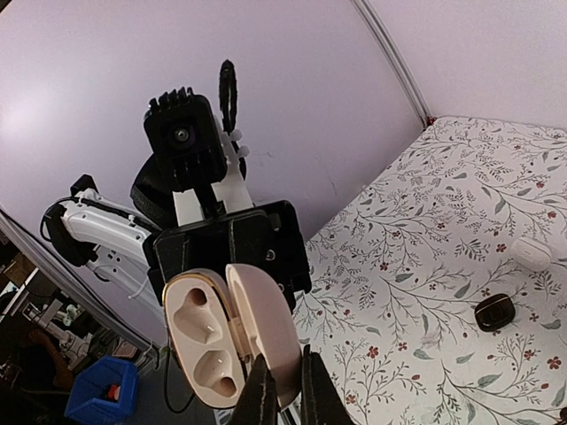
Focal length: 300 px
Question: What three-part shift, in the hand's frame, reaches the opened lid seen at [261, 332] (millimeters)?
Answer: 8 millimetres to the left / 19 millimetres up / 2 millimetres back

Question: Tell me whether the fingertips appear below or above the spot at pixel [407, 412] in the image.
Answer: Above

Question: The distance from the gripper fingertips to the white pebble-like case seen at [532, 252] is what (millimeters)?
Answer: About 399 millimetres

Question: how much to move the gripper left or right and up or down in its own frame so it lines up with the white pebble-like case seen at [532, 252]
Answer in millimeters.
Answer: 335 millimetres to the right / 97 millimetres down

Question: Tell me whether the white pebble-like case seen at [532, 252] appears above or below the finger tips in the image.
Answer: Above

